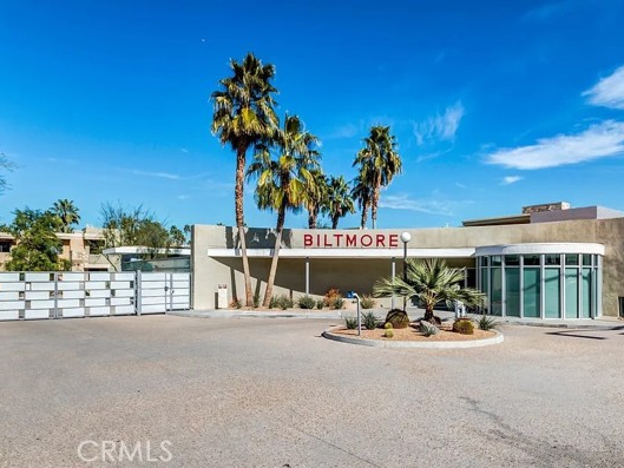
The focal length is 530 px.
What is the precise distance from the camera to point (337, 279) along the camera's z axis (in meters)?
29.4

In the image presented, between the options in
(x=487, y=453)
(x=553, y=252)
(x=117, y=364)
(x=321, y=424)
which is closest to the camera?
(x=487, y=453)

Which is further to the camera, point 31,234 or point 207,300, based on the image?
point 31,234

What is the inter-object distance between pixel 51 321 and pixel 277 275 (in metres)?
11.2

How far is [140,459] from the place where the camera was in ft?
17.6

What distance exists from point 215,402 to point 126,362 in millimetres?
4358

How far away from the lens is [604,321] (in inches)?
821

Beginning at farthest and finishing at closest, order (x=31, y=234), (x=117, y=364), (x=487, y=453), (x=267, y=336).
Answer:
1. (x=31, y=234)
2. (x=267, y=336)
3. (x=117, y=364)
4. (x=487, y=453)

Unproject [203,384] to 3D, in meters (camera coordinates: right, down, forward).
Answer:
(-1.79, 2.50, 8.78)

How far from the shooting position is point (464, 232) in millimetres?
26881

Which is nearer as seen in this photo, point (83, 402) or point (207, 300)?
point (83, 402)

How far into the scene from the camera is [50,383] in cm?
900

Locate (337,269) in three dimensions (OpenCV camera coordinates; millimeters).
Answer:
(1465, 1989, 29465)

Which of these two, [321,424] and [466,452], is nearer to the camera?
[466,452]

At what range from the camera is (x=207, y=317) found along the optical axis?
23389 mm

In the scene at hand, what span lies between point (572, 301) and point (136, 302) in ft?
64.8

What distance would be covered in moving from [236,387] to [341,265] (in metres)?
21.1

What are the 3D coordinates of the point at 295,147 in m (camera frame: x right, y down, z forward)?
(-0.82, -4.30, 26.30)

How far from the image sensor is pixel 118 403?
24.9 ft

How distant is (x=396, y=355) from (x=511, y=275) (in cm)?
1283

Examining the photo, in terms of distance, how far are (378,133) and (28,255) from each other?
2855 centimetres

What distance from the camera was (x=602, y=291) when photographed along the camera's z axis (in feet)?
75.9

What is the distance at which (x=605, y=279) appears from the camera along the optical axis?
23105 mm
